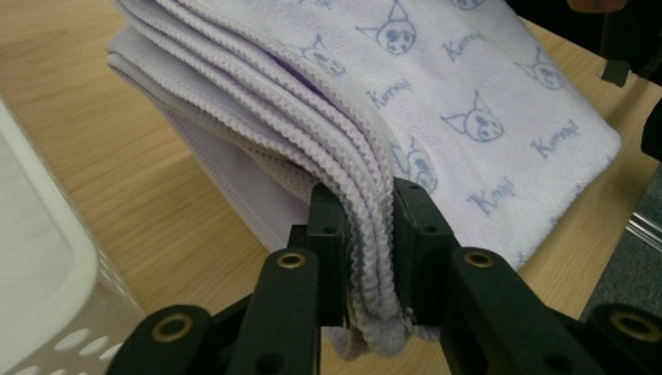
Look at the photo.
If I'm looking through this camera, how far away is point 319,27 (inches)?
approx. 6.1 inches
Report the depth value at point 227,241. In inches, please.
approx. 7.5 inches
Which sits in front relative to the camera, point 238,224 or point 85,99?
point 238,224
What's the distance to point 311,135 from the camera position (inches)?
approx. 3.7 inches
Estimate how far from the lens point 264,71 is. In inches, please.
approx. 3.9 inches
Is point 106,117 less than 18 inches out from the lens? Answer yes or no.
yes
